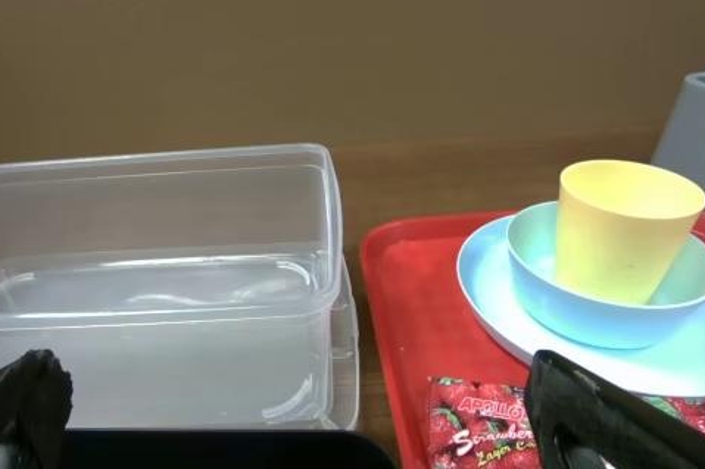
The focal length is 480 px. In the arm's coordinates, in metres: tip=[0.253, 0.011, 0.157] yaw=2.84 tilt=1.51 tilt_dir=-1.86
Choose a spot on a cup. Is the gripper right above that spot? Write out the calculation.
Cup: at (636, 249)
Spot straight below the gripper: below the picture
Offset right in the picture ≈ 0.190 m
Offset up in the picture ≈ 0.164 m
Picture right, in the arm's axes = (cos(yaw), sin(yaw)) = (cos(2.84), sin(2.84)) = (-0.955, 0.297)
Picture up, in the arm's axes = (-sin(yaw), cos(yaw)) = (-0.297, -0.955)
Move = offset right × picture right + offset up × picture up = 0.190 × (-0.955, 0.297) + 0.164 × (-0.297, -0.955) = (-0.230, -0.100) m
New position = tip + move = (0.253, 0.011) + (-0.230, -0.100) = (0.023, -0.089) m
Distance to move = √((-0.230)² + (-0.100)²) = 0.251 m
Lined up (within 0.02 m)? 0.251 ≥ 0.02, so no
